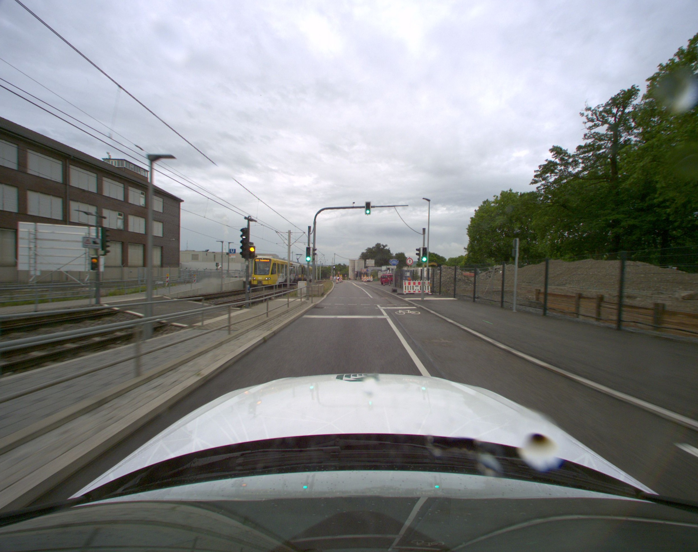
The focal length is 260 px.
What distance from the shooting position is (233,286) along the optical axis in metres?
27.1

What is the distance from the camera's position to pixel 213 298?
59.3 ft

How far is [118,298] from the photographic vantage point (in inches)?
602

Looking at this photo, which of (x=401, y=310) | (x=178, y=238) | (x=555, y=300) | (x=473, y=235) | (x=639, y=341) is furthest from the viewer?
(x=473, y=235)

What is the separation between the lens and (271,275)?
96.3ft

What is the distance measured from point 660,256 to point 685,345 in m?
37.3

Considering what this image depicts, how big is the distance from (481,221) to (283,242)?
59.6 m

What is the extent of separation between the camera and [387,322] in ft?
27.8

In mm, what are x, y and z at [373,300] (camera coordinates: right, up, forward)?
(1221, -1571, 16107)

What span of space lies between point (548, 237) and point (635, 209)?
64.9ft

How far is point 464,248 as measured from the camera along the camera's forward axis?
260ft

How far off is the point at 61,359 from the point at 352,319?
7.08 metres

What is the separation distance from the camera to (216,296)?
1915 centimetres

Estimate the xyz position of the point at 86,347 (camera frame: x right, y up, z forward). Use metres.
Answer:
(-6.30, -1.69, 6.16)

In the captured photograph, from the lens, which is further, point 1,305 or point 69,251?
point 69,251

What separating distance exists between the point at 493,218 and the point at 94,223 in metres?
89.1

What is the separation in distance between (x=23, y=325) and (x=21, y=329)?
582mm

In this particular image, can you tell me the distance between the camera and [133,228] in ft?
137

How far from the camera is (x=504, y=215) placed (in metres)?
67.9

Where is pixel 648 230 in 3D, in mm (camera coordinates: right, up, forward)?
(35816, 5226, 31775)

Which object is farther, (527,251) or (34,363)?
(527,251)

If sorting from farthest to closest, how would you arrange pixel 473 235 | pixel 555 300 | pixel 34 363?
pixel 473 235, pixel 555 300, pixel 34 363
